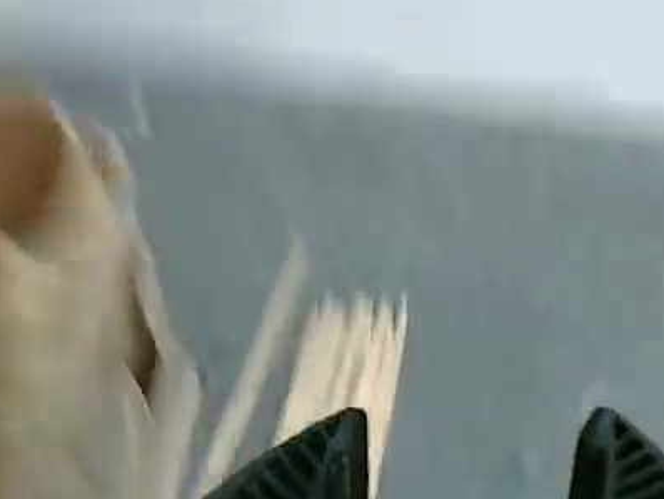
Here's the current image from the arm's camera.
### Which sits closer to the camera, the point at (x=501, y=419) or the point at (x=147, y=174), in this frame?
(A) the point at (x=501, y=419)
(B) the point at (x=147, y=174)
A

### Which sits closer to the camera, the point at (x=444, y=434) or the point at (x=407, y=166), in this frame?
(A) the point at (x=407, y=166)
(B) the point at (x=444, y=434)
B

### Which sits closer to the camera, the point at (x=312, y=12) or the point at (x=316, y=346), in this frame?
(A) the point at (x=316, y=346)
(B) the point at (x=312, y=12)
A

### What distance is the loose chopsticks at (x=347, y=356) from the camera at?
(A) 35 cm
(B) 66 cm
A

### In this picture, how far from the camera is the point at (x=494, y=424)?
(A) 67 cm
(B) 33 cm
B

